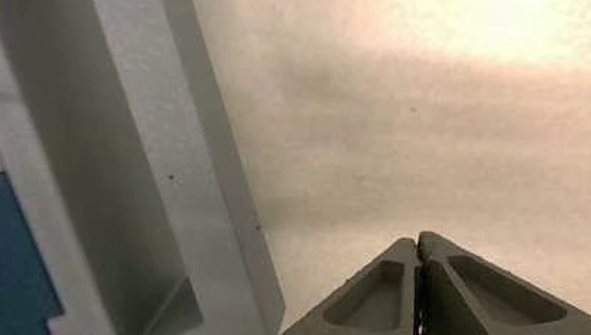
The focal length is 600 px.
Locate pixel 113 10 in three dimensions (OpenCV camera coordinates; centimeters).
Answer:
(-4.0, -3.6, 14.2)

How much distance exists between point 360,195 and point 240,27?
0.078m

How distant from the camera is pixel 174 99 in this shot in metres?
0.146

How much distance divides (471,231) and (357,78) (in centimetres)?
7.6

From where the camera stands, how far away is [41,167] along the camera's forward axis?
0.491 ft

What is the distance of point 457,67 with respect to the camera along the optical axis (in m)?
0.216

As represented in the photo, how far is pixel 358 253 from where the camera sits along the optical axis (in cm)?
24.2

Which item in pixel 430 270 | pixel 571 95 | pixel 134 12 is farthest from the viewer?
pixel 571 95

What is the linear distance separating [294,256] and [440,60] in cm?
9.7

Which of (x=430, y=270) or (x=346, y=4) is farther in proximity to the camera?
(x=346, y=4)

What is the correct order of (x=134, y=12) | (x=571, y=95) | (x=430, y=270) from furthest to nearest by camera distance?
1. (x=571, y=95)
2. (x=134, y=12)
3. (x=430, y=270)

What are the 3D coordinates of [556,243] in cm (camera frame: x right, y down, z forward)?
(10.5, 3.1, 22.9)

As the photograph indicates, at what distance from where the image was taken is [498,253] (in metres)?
0.234

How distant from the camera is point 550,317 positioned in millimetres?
87

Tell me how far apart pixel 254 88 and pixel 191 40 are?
3.22 inches

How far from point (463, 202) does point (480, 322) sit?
0.491 feet

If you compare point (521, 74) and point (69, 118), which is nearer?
point (69, 118)

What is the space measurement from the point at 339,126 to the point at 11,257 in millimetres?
118

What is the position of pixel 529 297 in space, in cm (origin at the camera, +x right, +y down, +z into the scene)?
(3.8, 2.1, 9.4)

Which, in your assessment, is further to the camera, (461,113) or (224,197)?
(461,113)

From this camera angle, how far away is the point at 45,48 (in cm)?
15.4

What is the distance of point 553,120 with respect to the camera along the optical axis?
0.216 metres

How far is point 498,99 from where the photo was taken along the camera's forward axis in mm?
217
